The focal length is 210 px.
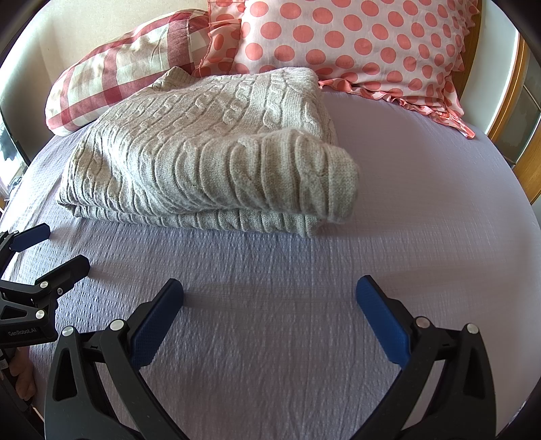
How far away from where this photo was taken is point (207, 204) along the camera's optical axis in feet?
0.340

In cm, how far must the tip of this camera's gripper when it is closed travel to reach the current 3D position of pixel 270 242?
2.3

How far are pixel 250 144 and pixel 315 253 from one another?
0.075 metres

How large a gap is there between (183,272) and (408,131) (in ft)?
0.996

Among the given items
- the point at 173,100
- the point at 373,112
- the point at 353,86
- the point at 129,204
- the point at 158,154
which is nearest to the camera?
the point at 158,154

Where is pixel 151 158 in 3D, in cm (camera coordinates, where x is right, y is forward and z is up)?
(-6.1, 9.1, 3.2)

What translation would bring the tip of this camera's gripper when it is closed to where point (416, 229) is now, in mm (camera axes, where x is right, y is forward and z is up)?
(111, 3, 29)

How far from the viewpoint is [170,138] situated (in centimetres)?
9.8

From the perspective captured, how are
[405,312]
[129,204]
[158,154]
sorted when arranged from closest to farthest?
[405,312]
[158,154]
[129,204]

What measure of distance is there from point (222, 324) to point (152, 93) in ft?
0.831

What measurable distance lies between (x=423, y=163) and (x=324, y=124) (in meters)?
0.145

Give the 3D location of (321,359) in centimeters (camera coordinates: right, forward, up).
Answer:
(2.6, 8.8, -7.2)

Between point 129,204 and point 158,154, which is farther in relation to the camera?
point 129,204

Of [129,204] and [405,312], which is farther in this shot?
[129,204]

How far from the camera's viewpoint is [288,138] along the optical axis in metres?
0.085

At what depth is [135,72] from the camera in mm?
212

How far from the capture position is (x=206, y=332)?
0.325 feet

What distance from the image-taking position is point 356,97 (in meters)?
0.267

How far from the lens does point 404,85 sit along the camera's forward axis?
0.791ft

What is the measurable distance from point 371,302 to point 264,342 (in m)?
0.058

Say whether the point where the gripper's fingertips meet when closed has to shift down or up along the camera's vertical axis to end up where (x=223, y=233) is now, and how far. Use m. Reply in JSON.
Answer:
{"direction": "up", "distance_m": 0.028}

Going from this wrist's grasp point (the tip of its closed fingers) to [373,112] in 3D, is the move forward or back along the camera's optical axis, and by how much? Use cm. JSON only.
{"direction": "forward", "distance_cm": 11.2}

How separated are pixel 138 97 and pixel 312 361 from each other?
277 millimetres

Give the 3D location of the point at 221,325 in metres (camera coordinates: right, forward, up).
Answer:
(-0.027, 0.101, -0.057)

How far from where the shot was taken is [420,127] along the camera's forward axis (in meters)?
0.231

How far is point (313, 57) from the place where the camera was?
226 millimetres

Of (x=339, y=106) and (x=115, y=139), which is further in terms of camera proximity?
(x=339, y=106)
